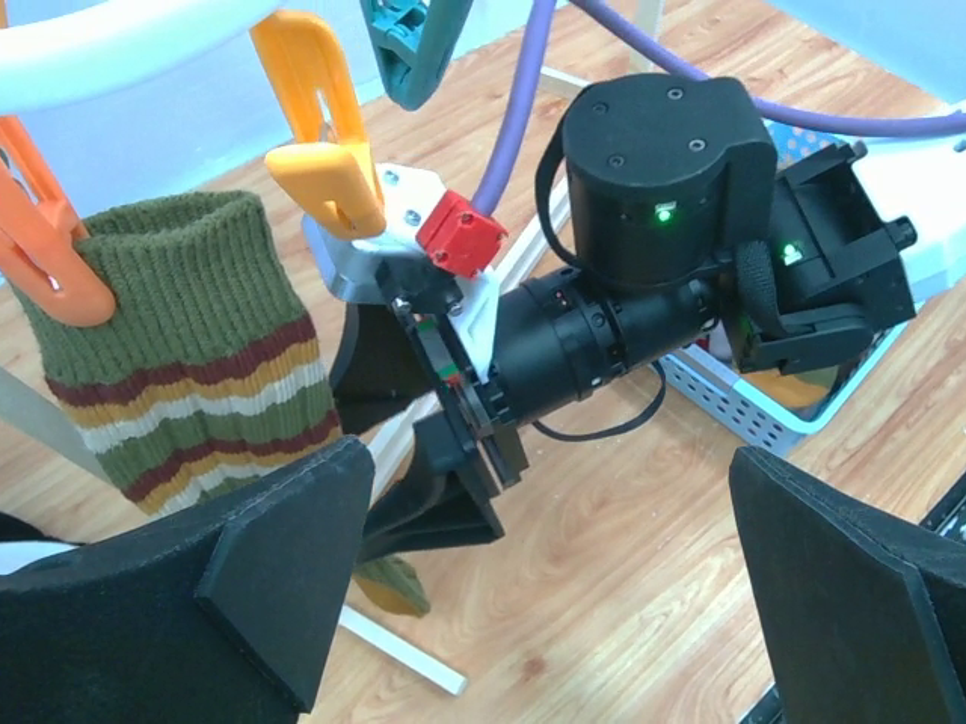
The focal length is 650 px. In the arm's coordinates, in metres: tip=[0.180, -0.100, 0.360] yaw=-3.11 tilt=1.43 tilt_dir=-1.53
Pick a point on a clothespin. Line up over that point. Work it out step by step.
Clothespin: pixel (326, 172)
Spot straight below the gripper: (556, 665)
Offset right in the picture ≈ -0.053 m
Offset up in the picture ≈ 0.061 m
Picture right, in the arm's axes = (cos(yaw), sin(yaw)) = (cos(-3.11), sin(-3.11)) = (-1.000, -0.032)
Picture up, in the arm's axes = (-sin(yaw), cos(yaw)) = (0.032, -1.000)
Move = offset right · picture right + offset up · picture up = -0.053 · (-1.000, -0.032) + 0.061 · (0.032, -1.000) = (0.055, -0.059) m
New position = tip + move = (0.180, -0.100) + (0.055, -0.059) = (0.235, -0.159) m
Distance to move = √(0.055² + (-0.059)²) = 0.081 m
Lined up before moving (within 0.02 m)? 0.081 ≥ 0.02, so no
